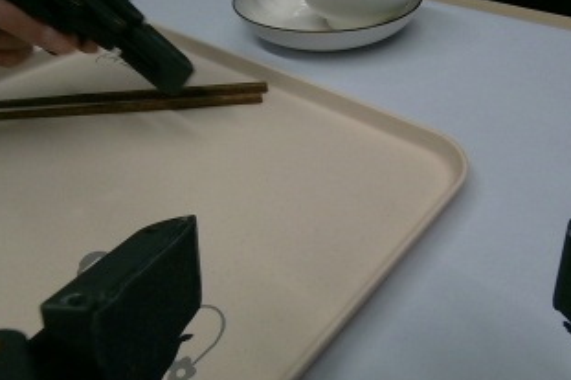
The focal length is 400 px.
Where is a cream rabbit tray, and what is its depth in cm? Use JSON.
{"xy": [314, 180], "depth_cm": 23.4}
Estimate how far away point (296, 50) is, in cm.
36.0
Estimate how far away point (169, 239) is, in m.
0.08
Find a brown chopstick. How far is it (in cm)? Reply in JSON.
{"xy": [234, 94], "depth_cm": 30.0}
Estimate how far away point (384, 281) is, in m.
0.19
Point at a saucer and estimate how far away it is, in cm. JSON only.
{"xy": [270, 8], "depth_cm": 40.0}
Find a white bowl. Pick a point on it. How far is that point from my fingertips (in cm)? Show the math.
Where the fingertips would meet: at (368, 224), depth ≈ 11.2 cm
White bowl: at (355, 4), depth ≈ 34.3 cm
Forward = object depth − fingertip depth = 34.3 − 11.2 = 23.1 cm
Right of the fingertips ≈ 0.7 cm
Down from the fingertips ≈ -17.6 cm
Total distance = √(forward² + right² + down²) = √(23.1² + 0.7² + (-17.6)²) = 29.0 cm
